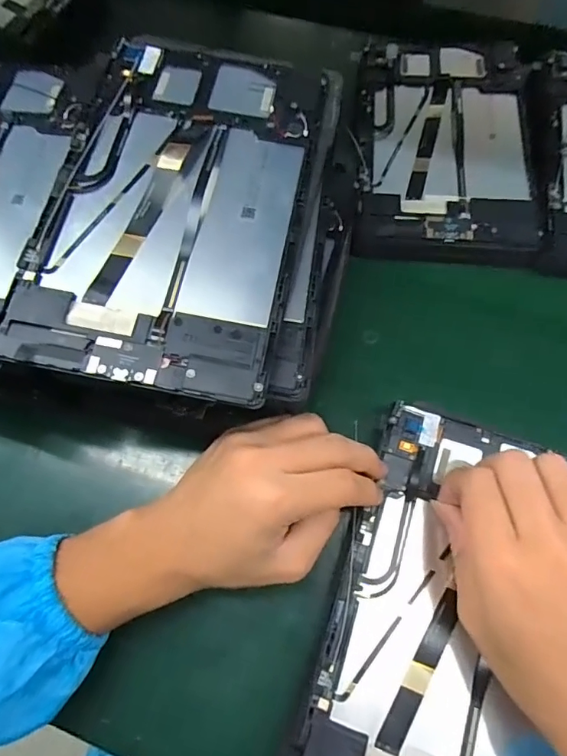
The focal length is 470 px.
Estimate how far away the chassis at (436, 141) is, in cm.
42.2
